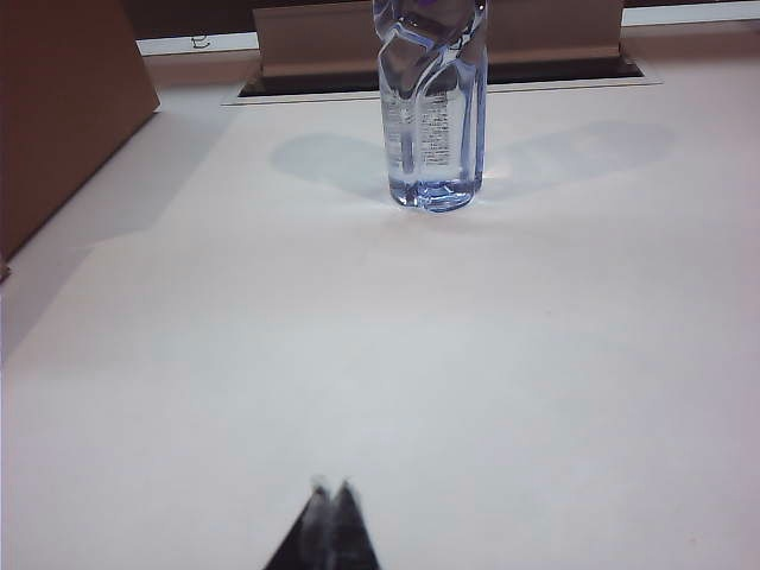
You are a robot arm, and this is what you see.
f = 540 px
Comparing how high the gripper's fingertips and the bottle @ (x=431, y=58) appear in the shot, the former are lower.
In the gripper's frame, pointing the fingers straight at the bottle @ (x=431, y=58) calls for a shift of 0.027 m right and 0.033 m up.
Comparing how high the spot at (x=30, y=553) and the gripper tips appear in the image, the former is lower.
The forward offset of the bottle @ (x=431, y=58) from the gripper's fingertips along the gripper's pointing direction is 0.243 m.
